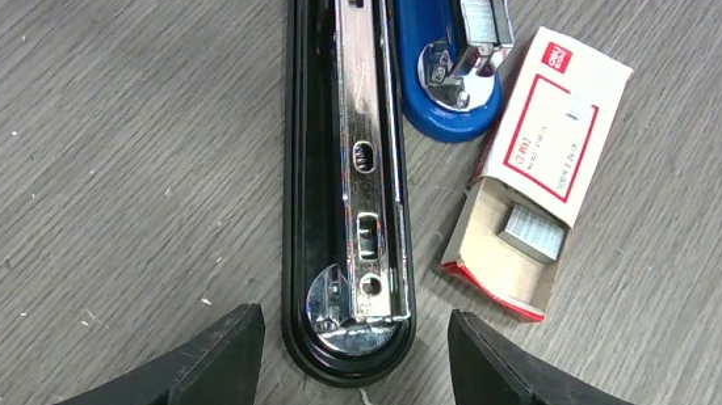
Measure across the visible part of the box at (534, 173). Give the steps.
Actual size ≈ 3.8 cm
Endpoints: (483, 155), (584, 192)
Size in pixels = √((584 - 483)² + (192 - 155)²) = 108 px
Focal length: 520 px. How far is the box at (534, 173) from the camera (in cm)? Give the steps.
Depth = focal length × actual size / size in pixels = 520 × 3.8 / 108 = 18.3 cm
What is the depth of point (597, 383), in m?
0.175
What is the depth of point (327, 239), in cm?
15.9
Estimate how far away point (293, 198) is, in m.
0.161
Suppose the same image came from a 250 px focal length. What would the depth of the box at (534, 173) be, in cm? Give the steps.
Depth = focal length × actual size / size in pixels = 250 × 3.8 / 108 = 8.8 cm
